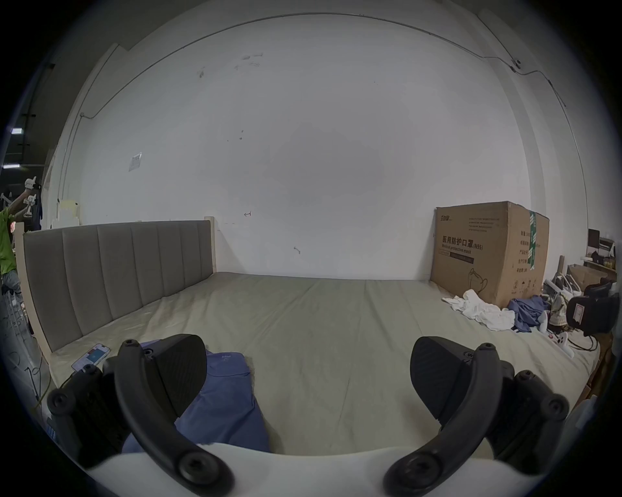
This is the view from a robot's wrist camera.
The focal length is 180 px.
How far would I have to move to get from point (433, 221) to point (273, 225) in a straight line?
(A) 55.8cm
(B) 107.2cm
Answer:
(B)
How far would I have to move to get from point (434, 292) to point (213, 245) in a straight line?
(A) 260.7cm
(B) 78.4cm
(C) 43.0cm
(D) 143.0cm
Answer:
(D)
How far would I have to move to get from point (297, 395) to point (169, 228) in a straight line?
(A) 20.4cm
(B) 42.7cm
(C) 89.4cm
Answer:
(C)
